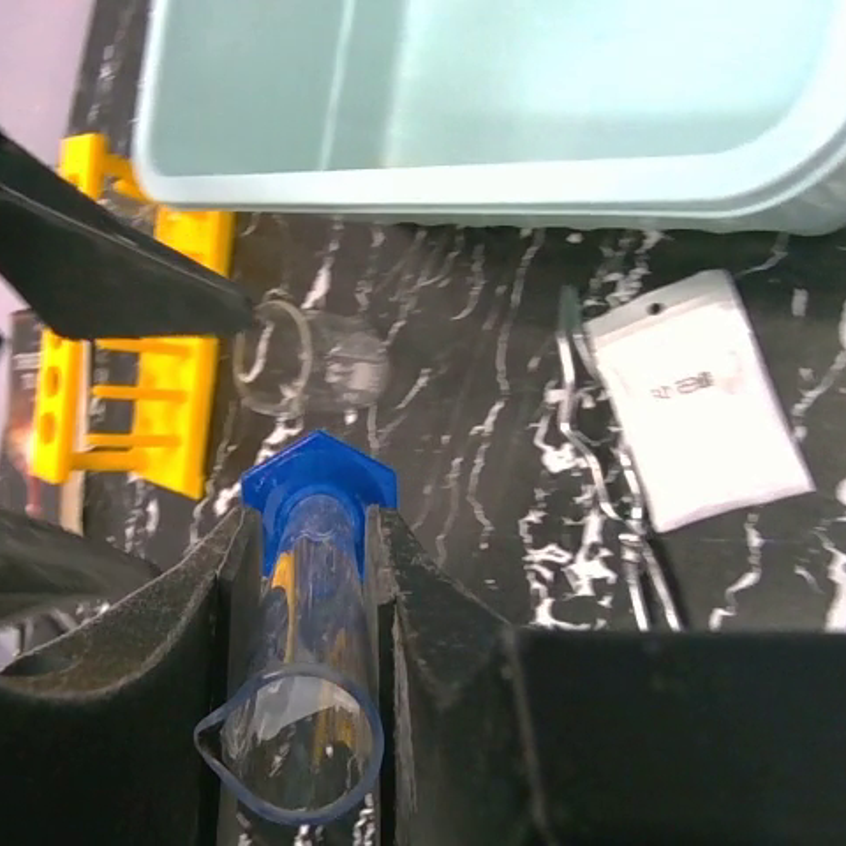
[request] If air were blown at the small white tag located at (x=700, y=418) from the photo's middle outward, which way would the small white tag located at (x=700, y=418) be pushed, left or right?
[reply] right
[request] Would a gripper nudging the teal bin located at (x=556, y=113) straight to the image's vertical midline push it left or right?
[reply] left
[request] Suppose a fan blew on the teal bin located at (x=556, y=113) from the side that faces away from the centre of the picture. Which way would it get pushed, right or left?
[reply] left
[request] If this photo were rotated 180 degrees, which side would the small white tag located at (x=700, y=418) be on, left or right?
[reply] left
